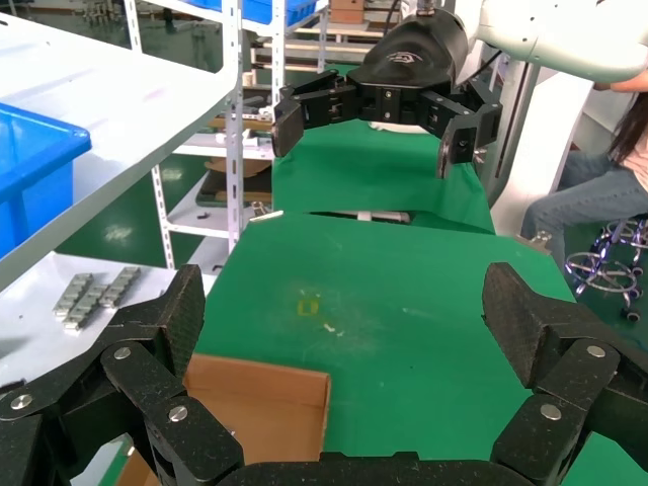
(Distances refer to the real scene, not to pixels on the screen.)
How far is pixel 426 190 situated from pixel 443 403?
3.140ft

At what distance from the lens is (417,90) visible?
0.311m

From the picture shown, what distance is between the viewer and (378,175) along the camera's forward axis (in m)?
1.410

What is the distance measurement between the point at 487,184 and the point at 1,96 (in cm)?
187.8

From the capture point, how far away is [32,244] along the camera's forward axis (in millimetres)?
318

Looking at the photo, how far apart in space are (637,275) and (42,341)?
266.0cm

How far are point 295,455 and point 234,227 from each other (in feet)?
1.716

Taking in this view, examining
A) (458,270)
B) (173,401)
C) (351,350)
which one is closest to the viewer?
(173,401)

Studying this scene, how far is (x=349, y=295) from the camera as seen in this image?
72.7 cm

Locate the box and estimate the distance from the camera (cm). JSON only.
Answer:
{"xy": [271, 410], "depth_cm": 53.1}

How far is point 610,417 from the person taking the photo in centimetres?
10.2

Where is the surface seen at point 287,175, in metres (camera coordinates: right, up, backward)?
(-0.121, 0.219, -1.437)

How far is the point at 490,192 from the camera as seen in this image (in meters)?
2.022

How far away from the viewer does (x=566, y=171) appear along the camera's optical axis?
5.930 ft

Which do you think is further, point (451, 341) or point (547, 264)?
point (547, 264)

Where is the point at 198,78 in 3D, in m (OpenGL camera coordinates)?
(-0.200, 0.263, -0.699)

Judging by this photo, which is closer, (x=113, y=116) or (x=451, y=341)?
(x=113, y=116)

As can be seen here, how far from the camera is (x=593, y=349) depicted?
10.7 cm
